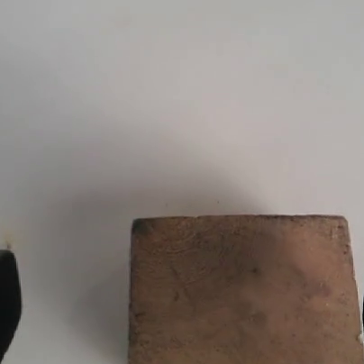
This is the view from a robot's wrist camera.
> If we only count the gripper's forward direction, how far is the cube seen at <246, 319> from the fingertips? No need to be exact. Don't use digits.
two centimetres
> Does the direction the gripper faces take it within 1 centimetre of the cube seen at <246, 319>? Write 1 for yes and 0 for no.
0
